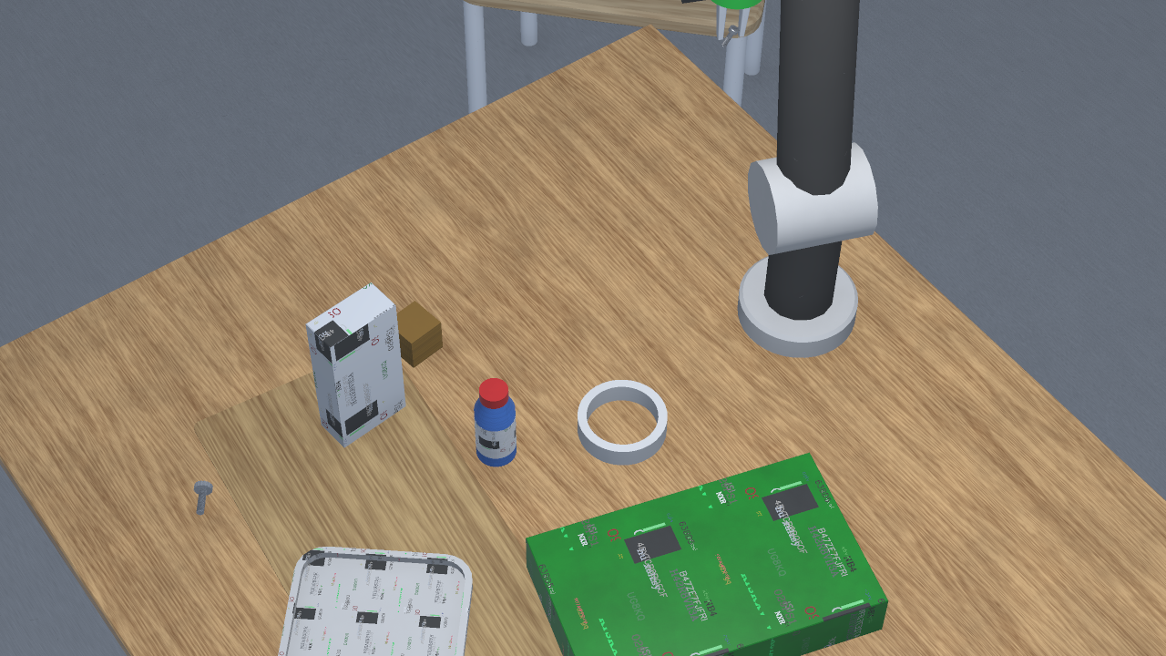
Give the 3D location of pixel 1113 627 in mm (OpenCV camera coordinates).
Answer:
(527, 297, 2044)

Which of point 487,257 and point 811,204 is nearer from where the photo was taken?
point 811,204

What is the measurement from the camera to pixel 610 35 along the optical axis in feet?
11.509

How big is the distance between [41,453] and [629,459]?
0.619m

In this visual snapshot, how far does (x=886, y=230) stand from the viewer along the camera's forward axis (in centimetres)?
323.1

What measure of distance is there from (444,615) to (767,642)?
32.2 centimetres

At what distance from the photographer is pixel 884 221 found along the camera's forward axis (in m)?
3.243

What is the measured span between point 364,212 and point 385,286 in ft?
0.380

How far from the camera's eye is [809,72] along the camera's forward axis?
200.1cm

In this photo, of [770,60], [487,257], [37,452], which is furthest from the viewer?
[770,60]

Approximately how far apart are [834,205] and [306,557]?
2.111ft

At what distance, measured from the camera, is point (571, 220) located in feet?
7.807

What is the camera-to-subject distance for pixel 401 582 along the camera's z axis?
206.5 centimetres

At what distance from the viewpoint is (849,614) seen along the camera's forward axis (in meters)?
1.988

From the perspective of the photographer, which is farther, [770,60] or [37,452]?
[770,60]

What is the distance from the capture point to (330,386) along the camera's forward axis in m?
2.102

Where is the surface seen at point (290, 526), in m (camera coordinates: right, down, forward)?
(-0.300, 0.203, 2.110)
